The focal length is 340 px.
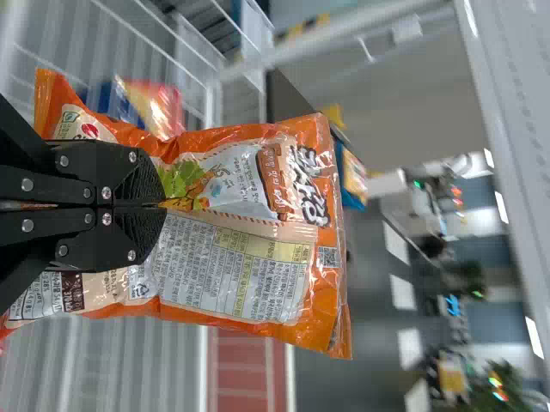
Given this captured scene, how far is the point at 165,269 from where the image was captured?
0.599 ft

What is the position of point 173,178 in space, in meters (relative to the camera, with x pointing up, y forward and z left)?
(0.015, 0.195, 0.061)

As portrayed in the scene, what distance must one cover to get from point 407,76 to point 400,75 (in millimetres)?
31

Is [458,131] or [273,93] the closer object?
[273,93]

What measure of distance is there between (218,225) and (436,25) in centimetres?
162.8

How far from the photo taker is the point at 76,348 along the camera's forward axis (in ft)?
1.786

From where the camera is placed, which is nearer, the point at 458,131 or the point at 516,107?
the point at 516,107

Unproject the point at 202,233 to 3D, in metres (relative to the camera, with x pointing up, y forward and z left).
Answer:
(-0.016, 0.184, 0.041)

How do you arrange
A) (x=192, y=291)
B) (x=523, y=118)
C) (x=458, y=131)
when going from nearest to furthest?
1. (x=192, y=291)
2. (x=523, y=118)
3. (x=458, y=131)

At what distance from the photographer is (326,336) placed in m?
0.203

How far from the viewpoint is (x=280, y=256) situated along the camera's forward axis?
192mm

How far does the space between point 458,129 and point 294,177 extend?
179.4 centimetres

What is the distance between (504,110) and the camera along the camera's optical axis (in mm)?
305

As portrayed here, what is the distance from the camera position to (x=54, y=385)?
52.3 centimetres

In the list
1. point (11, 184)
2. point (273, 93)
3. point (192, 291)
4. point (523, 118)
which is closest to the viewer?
point (11, 184)

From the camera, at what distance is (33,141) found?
106 mm

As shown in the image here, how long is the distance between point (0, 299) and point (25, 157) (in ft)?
0.140

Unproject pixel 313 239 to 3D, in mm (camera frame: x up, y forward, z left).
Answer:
(-22, 204, -21)

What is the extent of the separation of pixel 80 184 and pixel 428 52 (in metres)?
1.645

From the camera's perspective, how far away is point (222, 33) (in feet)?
7.445

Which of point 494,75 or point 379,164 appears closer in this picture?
point 494,75

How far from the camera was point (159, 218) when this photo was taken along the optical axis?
0.540 ft

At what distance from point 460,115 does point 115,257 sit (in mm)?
1791
